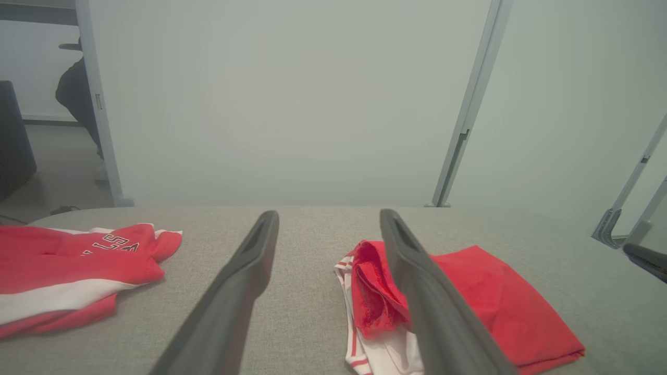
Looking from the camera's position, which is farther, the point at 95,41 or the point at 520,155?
the point at 520,155

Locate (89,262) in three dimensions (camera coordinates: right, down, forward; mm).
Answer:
(-238, 62, 238)

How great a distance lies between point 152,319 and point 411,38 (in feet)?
2.543

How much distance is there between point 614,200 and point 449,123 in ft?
3.192

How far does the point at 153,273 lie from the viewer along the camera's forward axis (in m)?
0.250

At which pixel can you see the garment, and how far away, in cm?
(485, 291), 23.9 cm

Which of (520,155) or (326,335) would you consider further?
(520,155)

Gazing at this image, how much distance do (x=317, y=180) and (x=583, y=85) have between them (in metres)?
0.941

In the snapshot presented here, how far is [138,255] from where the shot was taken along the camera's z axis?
0.835 ft

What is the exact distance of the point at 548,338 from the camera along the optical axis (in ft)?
0.781

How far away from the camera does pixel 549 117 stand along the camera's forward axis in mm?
839

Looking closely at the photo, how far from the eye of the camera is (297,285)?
27.8 centimetres

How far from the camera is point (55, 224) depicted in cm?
34.6

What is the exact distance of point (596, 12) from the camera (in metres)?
0.715

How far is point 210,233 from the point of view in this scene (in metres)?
0.353

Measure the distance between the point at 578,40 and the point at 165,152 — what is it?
1251 mm

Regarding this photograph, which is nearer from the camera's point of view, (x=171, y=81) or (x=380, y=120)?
(x=171, y=81)

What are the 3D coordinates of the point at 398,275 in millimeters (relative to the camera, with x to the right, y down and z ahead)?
(21, 25, 82)
